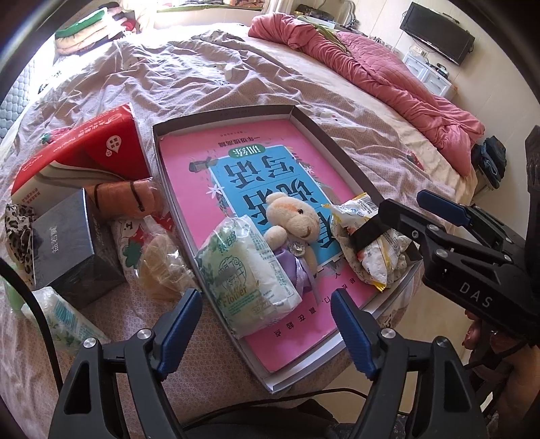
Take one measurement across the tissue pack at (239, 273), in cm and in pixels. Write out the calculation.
Real size ≈ 8.0 cm
Opposite edges: (213, 230), (271, 323)
Apparent size = √((271 − 213)² + (323 − 230)²) = 110 px
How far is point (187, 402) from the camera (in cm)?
12.8
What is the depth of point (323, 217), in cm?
22.8
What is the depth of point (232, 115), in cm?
25.7
